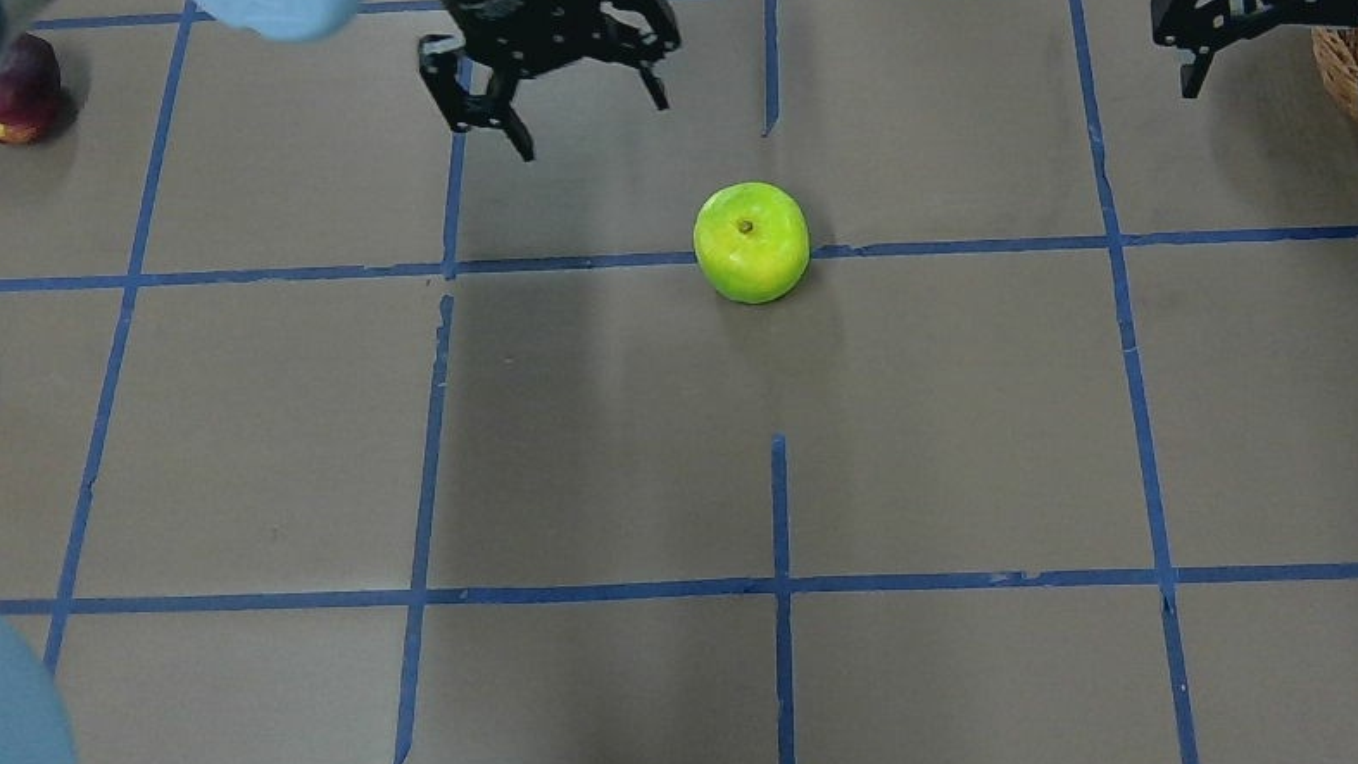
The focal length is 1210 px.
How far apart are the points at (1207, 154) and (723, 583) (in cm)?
47.7
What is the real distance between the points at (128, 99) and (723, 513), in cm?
59.7
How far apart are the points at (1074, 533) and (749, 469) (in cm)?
21.8
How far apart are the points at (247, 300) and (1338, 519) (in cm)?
77.7
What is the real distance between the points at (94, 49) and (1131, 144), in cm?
83.7
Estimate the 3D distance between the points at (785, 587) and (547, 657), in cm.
15.9
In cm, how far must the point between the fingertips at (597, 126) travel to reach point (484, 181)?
18.7
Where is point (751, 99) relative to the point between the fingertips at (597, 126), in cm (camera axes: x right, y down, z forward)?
9.9, -4.2, 16.7
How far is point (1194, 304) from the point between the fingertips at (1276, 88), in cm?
25.0
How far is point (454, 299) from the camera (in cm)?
88.0
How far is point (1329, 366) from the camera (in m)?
0.83
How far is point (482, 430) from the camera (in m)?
0.84
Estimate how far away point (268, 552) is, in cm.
80.9
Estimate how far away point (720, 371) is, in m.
0.85
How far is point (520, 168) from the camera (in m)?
0.93
